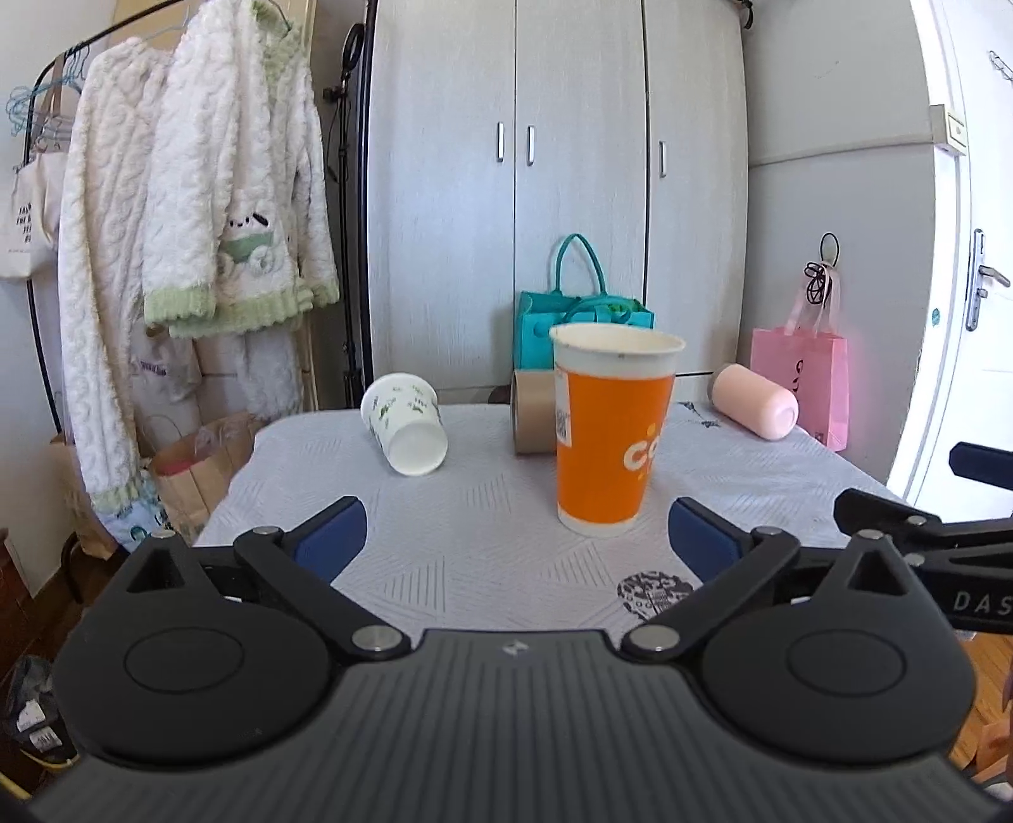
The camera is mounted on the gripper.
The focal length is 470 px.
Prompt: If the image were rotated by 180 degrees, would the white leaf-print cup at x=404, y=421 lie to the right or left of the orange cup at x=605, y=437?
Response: right

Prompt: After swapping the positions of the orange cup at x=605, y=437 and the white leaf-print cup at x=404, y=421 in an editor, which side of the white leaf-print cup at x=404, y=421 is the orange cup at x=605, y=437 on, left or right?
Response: left

